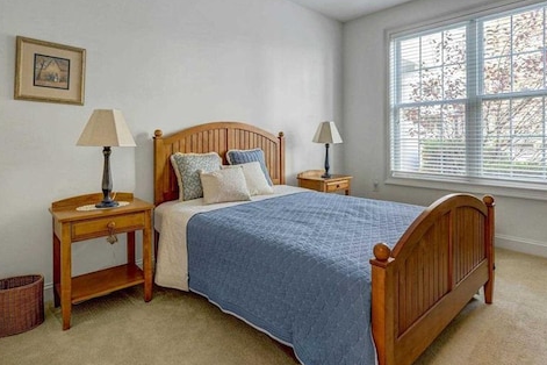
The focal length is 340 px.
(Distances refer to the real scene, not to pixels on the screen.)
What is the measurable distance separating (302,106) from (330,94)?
1.99 feet

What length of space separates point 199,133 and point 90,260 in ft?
4.48

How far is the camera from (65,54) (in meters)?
2.42

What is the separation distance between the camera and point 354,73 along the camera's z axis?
15.1 ft

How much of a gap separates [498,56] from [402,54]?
1.10 meters

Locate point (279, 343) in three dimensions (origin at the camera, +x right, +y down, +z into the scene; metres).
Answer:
(0.04, 0.88, 1.95)

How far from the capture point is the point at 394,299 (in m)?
1.38

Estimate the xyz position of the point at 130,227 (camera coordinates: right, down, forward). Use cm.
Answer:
(-97, 30, 237)

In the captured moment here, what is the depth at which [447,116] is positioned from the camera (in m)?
3.82

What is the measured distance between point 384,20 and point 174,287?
3.93 meters

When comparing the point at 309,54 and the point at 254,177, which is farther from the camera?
the point at 309,54

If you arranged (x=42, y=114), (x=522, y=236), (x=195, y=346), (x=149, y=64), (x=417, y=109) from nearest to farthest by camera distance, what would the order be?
(x=195, y=346) < (x=42, y=114) < (x=149, y=64) < (x=522, y=236) < (x=417, y=109)

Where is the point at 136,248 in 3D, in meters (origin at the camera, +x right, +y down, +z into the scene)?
(-1.13, 0.53, 2.91)

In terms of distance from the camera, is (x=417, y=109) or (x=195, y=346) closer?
(x=195, y=346)

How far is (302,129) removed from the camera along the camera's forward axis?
14.0 ft

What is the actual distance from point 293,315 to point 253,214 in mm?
877

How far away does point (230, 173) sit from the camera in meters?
2.86

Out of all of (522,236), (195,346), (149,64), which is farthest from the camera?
(522,236)

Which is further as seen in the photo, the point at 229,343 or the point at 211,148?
the point at 211,148

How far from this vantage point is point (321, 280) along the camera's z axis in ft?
4.97

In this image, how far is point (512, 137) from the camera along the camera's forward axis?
3.35 meters

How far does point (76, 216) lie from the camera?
2131 mm

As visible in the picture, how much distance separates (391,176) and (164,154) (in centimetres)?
285
